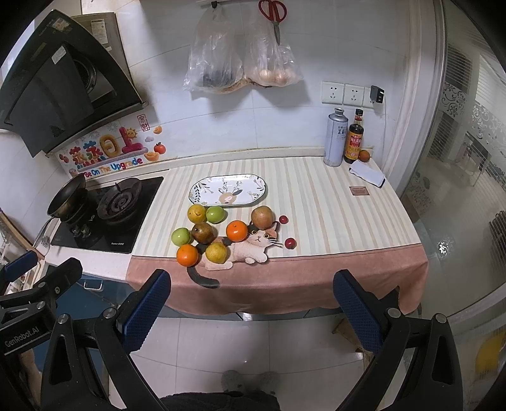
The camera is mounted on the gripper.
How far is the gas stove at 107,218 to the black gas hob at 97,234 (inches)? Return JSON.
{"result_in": 3.9}
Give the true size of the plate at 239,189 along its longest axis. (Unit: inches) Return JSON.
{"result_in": 11.2}
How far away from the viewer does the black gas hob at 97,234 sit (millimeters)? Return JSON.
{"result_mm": 644}
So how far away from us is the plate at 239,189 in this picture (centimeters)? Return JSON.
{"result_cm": 71.3}
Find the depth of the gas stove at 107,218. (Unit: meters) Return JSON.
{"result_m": 0.644}
